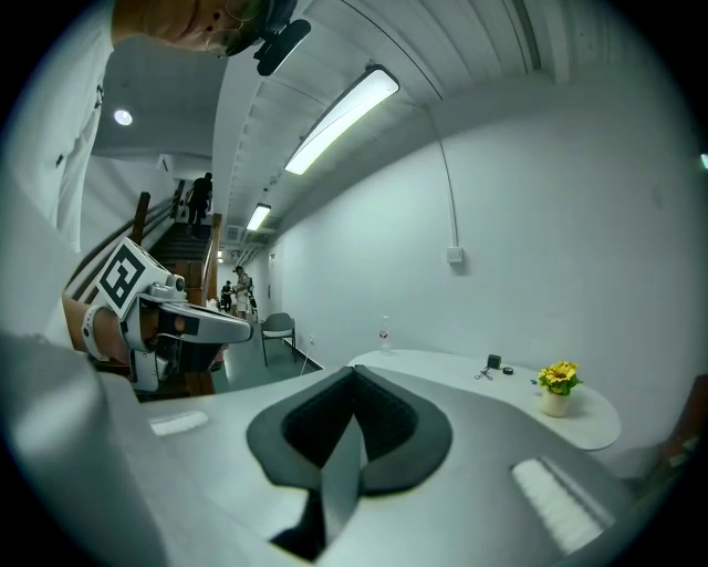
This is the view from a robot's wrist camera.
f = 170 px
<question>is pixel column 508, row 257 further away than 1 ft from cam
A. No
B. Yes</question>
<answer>B. Yes</answer>
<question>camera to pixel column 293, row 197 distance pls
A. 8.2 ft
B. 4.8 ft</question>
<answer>A. 8.2 ft</answer>
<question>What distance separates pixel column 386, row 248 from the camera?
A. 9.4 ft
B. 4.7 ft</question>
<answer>B. 4.7 ft</answer>
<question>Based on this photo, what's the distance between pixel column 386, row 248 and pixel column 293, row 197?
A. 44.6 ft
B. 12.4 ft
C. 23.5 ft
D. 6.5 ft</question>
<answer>D. 6.5 ft</answer>
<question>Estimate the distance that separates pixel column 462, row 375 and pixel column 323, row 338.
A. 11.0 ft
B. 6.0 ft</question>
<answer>B. 6.0 ft</answer>
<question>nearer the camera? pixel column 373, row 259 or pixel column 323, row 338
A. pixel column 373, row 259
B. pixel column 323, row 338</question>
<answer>A. pixel column 373, row 259</answer>
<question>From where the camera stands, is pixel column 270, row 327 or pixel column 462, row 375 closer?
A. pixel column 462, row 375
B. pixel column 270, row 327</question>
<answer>A. pixel column 462, row 375</answer>
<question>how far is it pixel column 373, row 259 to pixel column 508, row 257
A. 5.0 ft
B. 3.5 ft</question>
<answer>B. 3.5 ft</answer>
